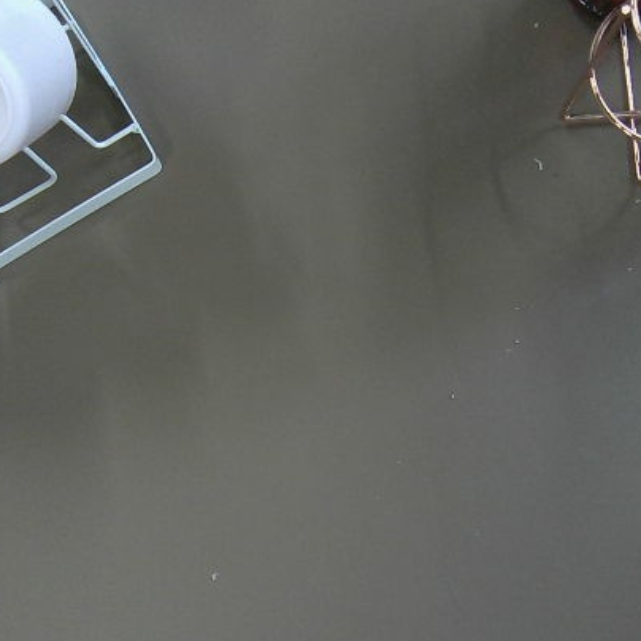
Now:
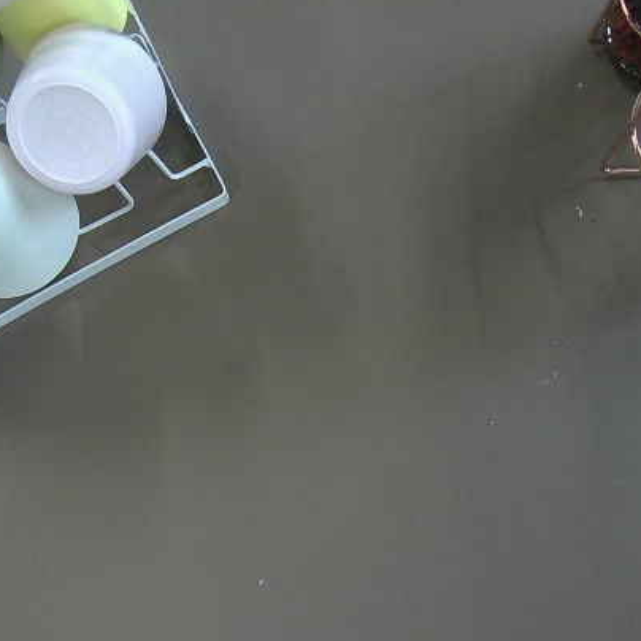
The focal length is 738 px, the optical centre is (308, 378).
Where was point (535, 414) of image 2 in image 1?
[498, 386]
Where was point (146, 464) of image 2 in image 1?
[86, 457]
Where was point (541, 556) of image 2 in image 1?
[508, 535]
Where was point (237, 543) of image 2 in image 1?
[186, 536]
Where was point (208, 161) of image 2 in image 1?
[135, 126]
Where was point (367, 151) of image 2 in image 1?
[308, 108]
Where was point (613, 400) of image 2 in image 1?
[580, 367]
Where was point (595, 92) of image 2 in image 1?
[553, 32]
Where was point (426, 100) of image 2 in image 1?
[370, 49]
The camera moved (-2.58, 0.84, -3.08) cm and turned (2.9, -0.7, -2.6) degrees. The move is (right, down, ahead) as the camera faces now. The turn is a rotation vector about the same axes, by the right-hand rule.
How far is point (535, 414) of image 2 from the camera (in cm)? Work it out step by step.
In image 1: (498, 386)
Lens distortion: small
Without the rotation = (498, 386) rotated by (-2.9, 0.7, 2.6) degrees = (507, 432)
Disparity in x = 507 - 535 = -28 px
Pixels from centre = 507 - 308 = 199 px
Depth = (focal length * move right - pixels from centre * move ahead) / disparity = (738 * (-2.58) - 199 * (-3.08)) / (-28) = (-1904.04 - (-612.92)) / (-28) = -1291.12 / (-28) = 46.1 cm
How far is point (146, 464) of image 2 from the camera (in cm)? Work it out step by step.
In image 1: (86, 457)
Lens distortion: small
Without the rotation = (86, 457) rotated by (-2.9, 0.7, 2.6) degrees = (90, 485)
Disparity in x = 90 - 146 = -56 px
Pixels from centre = 90 - 308 = -218 px
Depth = (focal length * move right - pixels from centre * move ahead) / disparity = (738 * (-2.58) - (-218) * (-3.08)) / (-56) = (-1904.04 - 671.44) / (-56) = -2575.48 / (-56) = 46.0 cm
